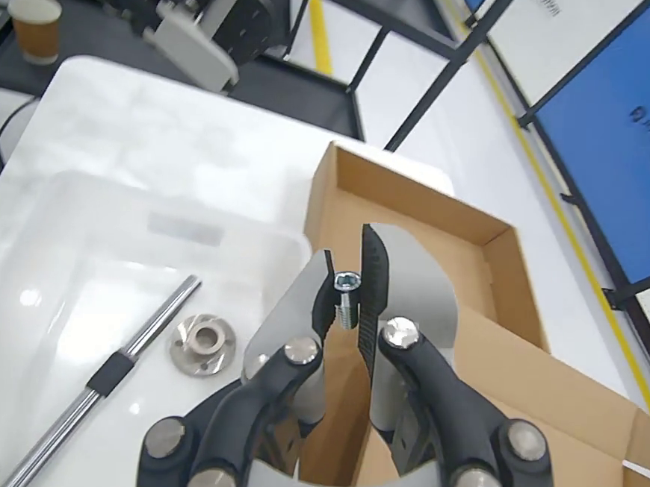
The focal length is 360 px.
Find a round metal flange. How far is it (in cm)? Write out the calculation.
Pixel: (203, 340)
Edges: (170, 345), (234, 345)
Apparent span = 234 - 170 = 64 px
True span ~ 5.2 cm
Depth = focal length * true span / apparent span = 360 * 5.2 / 64 = 29.2 cm
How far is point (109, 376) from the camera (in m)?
0.269
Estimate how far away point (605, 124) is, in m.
2.181
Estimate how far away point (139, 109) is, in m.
0.430
